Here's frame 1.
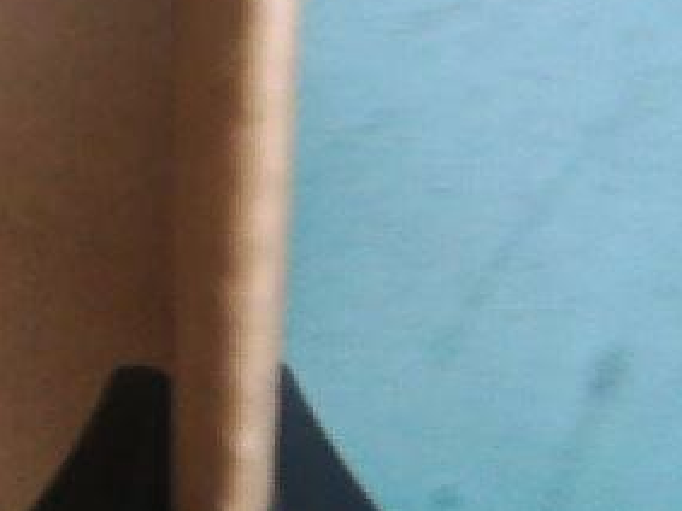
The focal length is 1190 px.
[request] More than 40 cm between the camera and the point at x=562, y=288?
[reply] no
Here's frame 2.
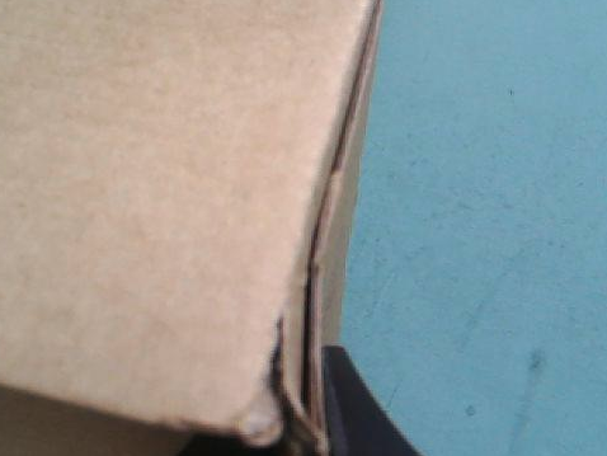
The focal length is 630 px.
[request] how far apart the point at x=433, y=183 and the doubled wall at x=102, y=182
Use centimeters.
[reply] 24.3
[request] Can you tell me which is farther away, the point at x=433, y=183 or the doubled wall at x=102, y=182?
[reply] point at x=433, y=183
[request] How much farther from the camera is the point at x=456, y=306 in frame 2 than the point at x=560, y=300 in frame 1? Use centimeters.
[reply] 4.9
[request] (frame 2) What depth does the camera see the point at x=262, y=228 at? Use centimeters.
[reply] 9.4
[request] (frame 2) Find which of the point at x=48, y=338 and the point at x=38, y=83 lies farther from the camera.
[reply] point at x=38, y=83
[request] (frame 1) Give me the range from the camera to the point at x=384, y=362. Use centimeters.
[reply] 23.8
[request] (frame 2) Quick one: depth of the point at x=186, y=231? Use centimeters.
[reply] 9.3
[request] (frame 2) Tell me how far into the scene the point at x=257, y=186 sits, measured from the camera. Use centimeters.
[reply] 9.8
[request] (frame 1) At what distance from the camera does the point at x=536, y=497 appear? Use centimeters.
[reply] 25.0
